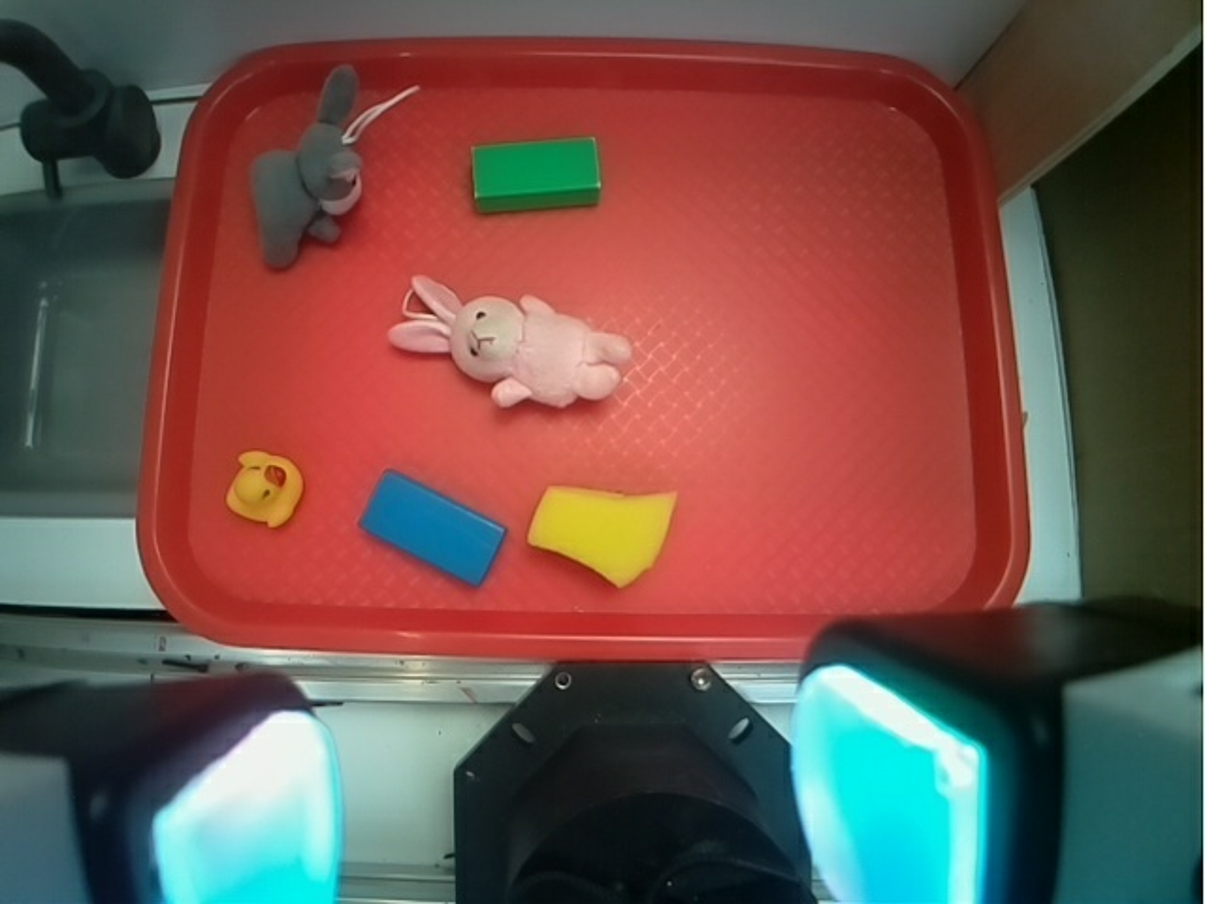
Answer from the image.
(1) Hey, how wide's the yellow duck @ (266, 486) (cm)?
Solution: ~3.2 cm
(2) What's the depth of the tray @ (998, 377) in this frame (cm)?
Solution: ~28.5 cm
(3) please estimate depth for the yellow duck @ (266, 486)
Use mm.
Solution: ~278 mm
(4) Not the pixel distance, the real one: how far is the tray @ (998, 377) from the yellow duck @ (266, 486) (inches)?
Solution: ~13.6 in
